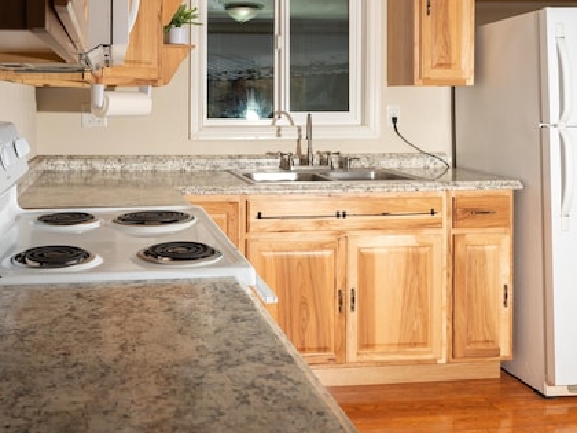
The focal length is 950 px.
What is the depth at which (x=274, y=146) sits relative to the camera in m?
4.77

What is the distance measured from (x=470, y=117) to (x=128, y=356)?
3.63 metres

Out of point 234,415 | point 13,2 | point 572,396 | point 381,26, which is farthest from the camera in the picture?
point 381,26

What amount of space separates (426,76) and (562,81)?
0.78m

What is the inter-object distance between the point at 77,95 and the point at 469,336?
215 cm

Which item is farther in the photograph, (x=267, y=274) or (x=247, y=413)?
(x=267, y=274)

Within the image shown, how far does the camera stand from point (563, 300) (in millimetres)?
3919

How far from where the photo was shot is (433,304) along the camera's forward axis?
417 centimetres

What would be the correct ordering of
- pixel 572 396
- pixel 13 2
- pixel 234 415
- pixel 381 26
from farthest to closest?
pixel 381 26
pixel 572 396
pixel 234 415
pixel 13 2

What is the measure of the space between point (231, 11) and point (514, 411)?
2.37 metres

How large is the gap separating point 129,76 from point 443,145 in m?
1.78

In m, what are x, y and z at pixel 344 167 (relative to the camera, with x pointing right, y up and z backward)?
(0.28, 0.25, -4.70)

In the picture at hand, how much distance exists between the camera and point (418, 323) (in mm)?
4166

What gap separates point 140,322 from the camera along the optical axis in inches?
59.2

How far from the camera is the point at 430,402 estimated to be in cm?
399

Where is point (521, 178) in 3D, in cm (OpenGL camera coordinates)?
(103, 17, -414)

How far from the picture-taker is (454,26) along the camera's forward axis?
442cm

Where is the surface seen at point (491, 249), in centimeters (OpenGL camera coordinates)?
(90, -15, -418)

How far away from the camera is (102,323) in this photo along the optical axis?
1.50 metres

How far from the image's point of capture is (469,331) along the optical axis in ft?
13.8

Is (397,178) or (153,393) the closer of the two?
(153,393)

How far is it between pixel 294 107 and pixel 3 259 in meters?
2.90
